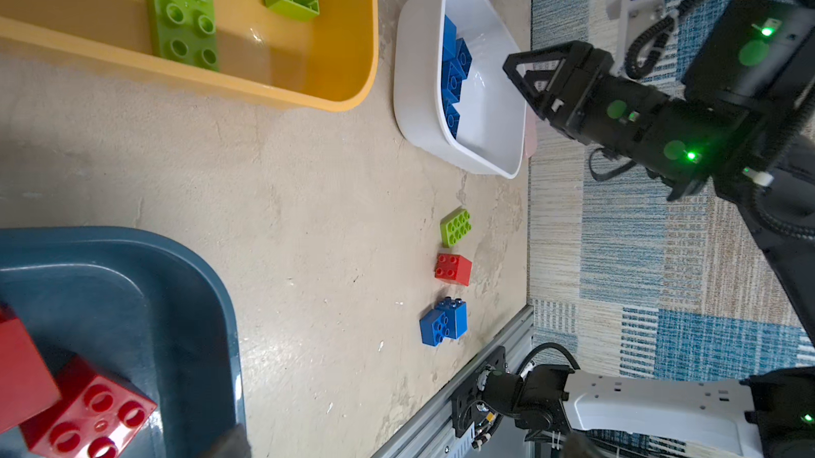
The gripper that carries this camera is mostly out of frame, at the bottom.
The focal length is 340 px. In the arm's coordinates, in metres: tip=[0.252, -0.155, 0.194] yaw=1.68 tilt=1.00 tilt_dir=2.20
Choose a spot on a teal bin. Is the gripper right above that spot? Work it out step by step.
Teal bin: pixel (145, 299)
Spot straight below the gripper: (191, 355)
Gap right in the image ≈ -0.010 m
Gap up in the image ≈ 0.025 m
Image right, in the arm's axes = (cos(yaw), sin(yaw)) = (cos(1.68), sin(1.68)) = (-0.109, 0.994)
Image up, in the arm's axes = (-sin(yaw), cos(yaw)) = (-0.994, -0.109)
Move = gap right × image right + gap up × image up = -0.010 × (-0.109, 0.994) + 0.025 × (-0.994, -0.109) = (-0.024, -0.013) m
Goal = tip + move = (0.252, -0.155) + (-0.024, -0.013) = (0.228, -0.168) m
Length of the move = √((-0.024)² + (-0.013)²) = 0.027 m
Lined up (within 0.02 m)? 0.027 ≥ 0.02, so no
